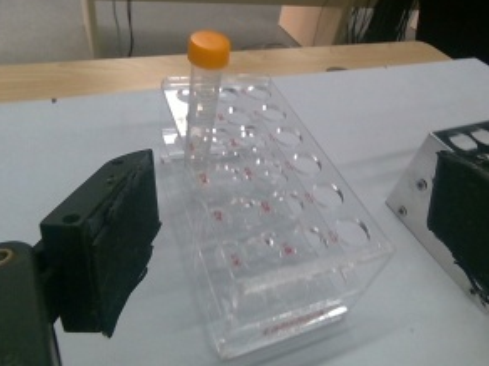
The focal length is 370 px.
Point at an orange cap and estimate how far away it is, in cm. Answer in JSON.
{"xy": [210, 45], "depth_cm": 17.8}
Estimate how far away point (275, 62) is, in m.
0.484
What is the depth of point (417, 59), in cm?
57.6
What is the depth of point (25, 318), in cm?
4.8
